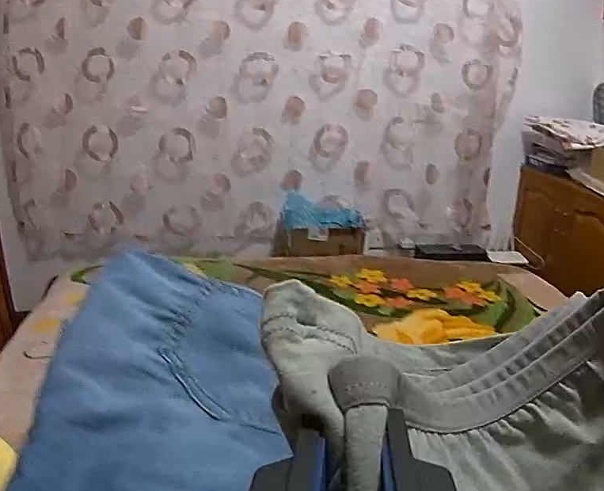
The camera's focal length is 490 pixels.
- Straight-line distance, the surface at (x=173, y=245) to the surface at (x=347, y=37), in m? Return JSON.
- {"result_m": 1.141}
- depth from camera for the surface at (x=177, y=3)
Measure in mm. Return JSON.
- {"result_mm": 1743}
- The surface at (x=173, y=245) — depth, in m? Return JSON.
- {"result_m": 2.063}
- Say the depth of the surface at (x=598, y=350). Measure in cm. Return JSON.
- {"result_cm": 17.4}
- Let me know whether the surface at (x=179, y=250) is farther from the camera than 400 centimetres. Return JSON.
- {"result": false}
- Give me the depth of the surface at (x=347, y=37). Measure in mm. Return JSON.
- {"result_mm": 1898}
